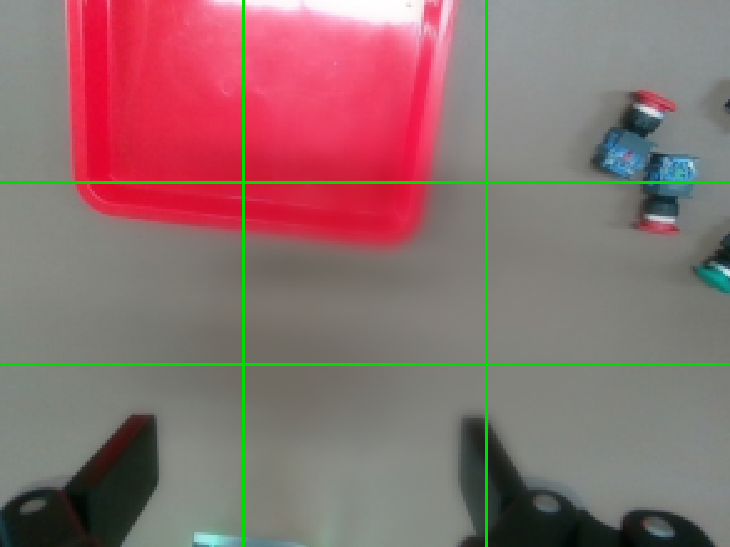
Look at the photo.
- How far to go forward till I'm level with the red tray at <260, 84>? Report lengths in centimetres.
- 33.6 centimeters
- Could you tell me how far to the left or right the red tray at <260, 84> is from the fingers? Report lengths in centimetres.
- left: 6.7 centimeters
